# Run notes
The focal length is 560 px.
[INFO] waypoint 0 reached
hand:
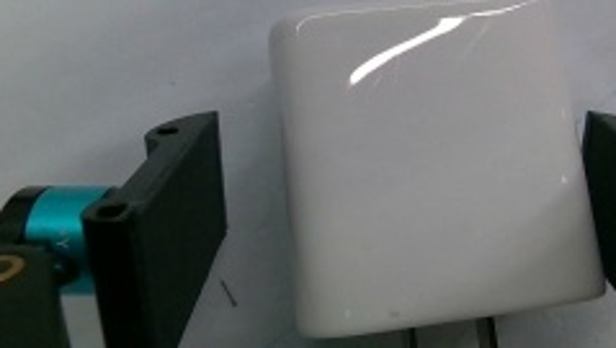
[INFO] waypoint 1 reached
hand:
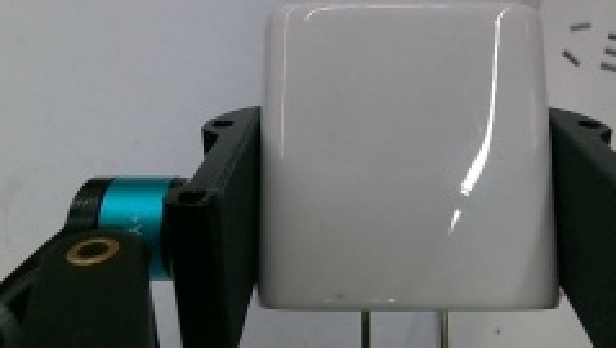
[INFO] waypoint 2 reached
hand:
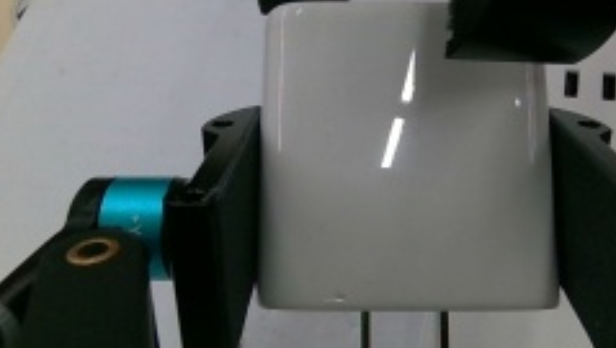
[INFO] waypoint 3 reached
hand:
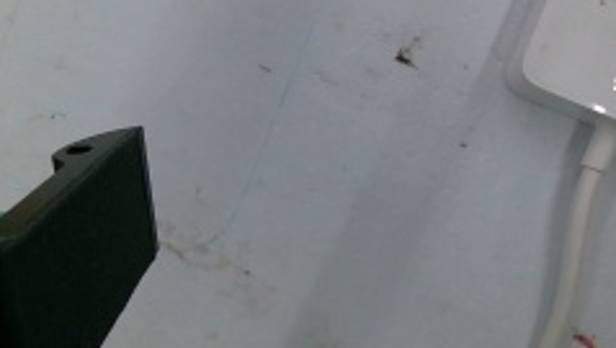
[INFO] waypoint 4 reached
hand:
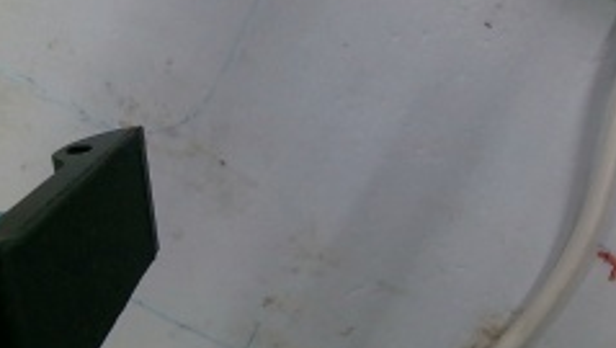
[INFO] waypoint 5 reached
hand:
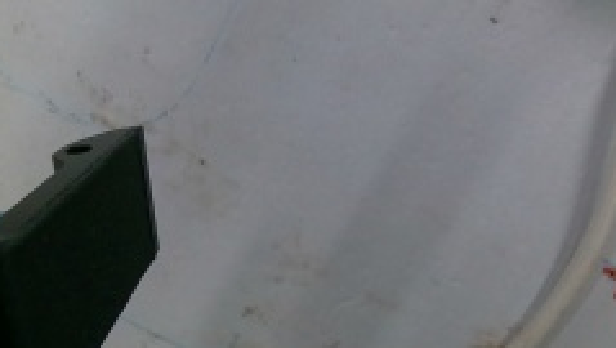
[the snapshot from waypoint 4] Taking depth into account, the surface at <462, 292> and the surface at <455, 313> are 8mm apart.
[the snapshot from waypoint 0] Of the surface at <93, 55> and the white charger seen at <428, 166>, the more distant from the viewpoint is the surface at <93, 55>.
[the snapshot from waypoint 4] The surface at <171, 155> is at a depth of 204mm.
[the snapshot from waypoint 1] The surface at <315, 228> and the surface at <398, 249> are 14mm apart.
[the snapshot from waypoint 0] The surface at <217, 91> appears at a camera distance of 109mm.
